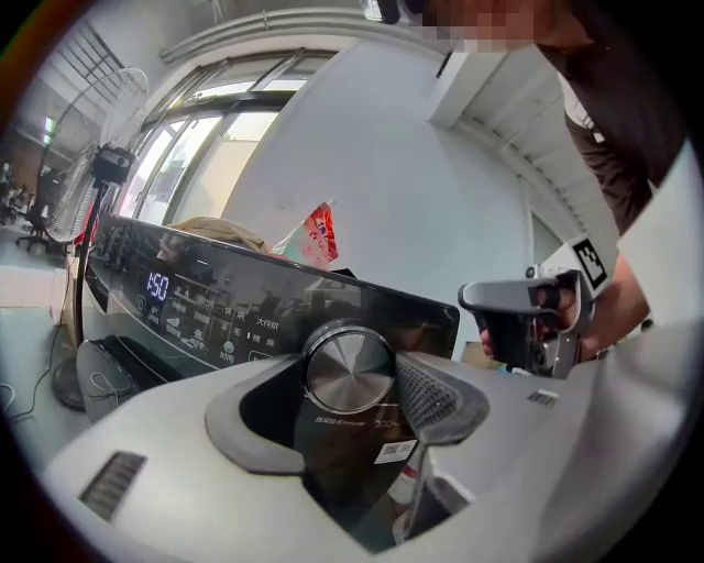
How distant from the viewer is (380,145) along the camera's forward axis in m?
0.955

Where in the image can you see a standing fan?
[111,121]

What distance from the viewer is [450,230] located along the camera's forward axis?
96.9 cm

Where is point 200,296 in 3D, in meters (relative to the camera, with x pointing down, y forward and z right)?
(0.014, 0.099, -0.112)

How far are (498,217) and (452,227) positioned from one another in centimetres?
56.3

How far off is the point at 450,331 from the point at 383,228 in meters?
0.860

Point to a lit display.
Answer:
(156, 286)

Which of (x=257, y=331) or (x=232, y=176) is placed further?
(x=232, y=176)

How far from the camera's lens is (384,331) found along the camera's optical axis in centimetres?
12.9

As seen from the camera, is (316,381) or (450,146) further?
(450,146)

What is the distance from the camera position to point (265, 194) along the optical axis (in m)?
0.873

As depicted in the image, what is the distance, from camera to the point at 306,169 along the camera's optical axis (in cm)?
90.3

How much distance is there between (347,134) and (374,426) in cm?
139.8

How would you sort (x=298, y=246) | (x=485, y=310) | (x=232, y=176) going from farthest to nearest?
(x=232, y=176) → (x=298, y=246) → (x=485, y=310)

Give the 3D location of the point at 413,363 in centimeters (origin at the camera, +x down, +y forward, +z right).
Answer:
(5.5, 9.4, 4.0)

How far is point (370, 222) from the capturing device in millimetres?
919

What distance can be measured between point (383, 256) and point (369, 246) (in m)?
0.098

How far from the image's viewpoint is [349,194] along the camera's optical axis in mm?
918

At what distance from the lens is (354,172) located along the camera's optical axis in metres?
0.928

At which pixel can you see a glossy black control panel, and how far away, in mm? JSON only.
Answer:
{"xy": [221, 297], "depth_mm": 110}
